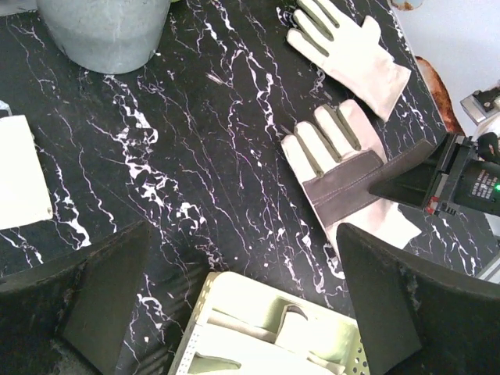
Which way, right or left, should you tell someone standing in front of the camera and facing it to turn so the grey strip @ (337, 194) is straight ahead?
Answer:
left
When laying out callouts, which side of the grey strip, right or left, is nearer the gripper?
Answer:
left
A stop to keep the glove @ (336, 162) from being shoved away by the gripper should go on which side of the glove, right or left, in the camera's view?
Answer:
right
